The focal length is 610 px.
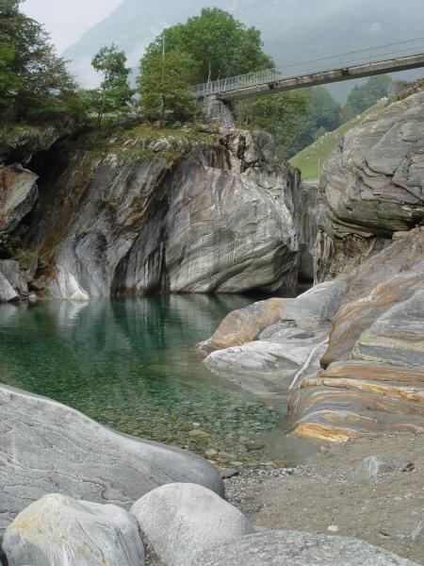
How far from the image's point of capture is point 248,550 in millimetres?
5309

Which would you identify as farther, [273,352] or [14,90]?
[14,90]

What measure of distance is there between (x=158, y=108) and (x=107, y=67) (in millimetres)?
6083

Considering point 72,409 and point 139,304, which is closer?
point 72,409

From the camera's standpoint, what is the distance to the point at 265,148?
48.0 meters

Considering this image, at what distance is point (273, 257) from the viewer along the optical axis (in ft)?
148

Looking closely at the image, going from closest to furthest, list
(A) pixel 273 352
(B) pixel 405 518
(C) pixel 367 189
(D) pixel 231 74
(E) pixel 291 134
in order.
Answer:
(B) pixel 405 518, (A) pixel 273 352, (C) pixel 367 189, (D) pixel 231 74, (E) pixel 291 134

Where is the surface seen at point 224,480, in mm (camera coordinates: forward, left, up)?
(9352, -196, -3047)

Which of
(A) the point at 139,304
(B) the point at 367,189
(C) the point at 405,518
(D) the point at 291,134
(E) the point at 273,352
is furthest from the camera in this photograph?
(D) the point at 291,134

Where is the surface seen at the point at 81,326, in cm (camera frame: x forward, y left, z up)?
(2659, 573, -192)

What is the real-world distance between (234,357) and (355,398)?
6.94 meters

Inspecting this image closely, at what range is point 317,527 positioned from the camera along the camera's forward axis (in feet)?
22.7

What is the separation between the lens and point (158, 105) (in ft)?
153

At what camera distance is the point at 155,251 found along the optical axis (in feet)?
144

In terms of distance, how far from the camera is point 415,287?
14.5 m

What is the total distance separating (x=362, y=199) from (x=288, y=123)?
52.9 meters

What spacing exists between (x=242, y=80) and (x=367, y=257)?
35.1m

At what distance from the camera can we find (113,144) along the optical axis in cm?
4334

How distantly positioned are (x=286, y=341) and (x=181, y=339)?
695cm

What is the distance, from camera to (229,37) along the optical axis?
59438 mm

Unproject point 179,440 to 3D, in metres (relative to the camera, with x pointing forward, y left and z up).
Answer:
(11.66, 0.63, -3.02)

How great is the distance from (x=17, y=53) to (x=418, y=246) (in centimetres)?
3145

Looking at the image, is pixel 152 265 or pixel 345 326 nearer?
pixel 345 326
